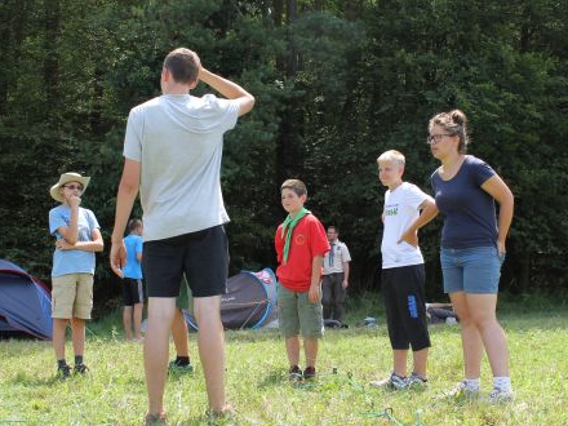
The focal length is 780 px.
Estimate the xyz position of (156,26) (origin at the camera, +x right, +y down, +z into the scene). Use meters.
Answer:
(-2.38, -3.50, 14.72)

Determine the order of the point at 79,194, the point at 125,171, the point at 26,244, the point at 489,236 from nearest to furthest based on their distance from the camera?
the point at 125,171 < the point at 489,236 < the point at 79,194 < the point at 26,244

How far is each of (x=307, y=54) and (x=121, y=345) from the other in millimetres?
10264

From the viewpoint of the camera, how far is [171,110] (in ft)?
12.7

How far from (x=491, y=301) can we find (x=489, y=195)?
2.02 feet

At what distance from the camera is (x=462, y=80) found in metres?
16.2

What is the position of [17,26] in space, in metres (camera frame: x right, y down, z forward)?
(-6.20, -4.34, 18.28)

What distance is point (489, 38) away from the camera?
16678mm

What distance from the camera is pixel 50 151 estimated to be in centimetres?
1683

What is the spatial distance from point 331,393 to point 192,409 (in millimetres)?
1004

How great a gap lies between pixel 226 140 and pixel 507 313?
6.37 metres

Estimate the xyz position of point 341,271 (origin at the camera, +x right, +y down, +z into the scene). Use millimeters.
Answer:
(940, 961, 12813)

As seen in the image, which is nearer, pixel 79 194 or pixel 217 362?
pixel 217 362

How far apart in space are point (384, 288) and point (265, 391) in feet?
3.59

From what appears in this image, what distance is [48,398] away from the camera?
15.6 feet

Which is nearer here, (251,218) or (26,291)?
(26,291)

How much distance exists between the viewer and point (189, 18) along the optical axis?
15123mm

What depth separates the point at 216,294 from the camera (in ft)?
12.8

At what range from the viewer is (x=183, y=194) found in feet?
12.7

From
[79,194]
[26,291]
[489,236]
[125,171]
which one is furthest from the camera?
[26,291]

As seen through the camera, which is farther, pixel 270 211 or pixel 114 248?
pixel 270 211

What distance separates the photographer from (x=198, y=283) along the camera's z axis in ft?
12.8

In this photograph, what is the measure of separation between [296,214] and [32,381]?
7.25ft
